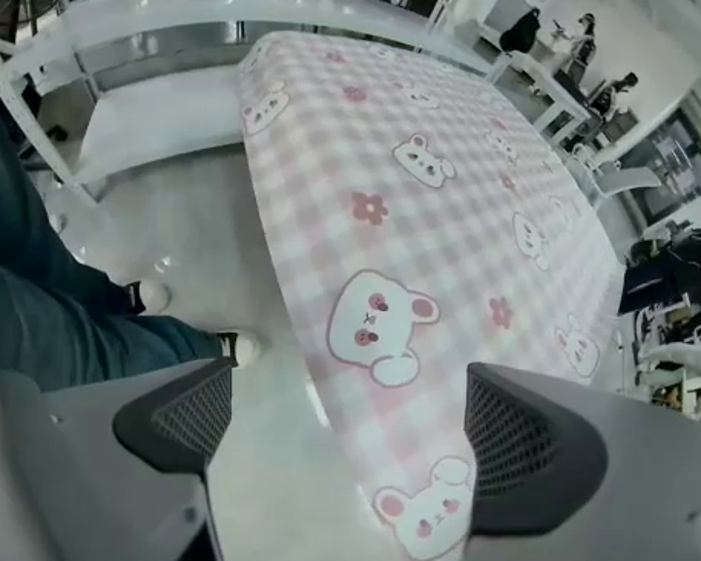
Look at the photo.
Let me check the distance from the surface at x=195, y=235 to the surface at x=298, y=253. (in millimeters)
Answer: 830 mm.
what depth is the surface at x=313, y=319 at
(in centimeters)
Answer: 17.3 cm.
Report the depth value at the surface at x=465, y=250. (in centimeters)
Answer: 22.1 cm.
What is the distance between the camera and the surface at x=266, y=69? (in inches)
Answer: 10.0 in.
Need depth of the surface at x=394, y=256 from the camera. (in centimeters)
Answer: 19.5 cm.
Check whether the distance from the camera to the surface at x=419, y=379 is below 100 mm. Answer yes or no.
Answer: No.
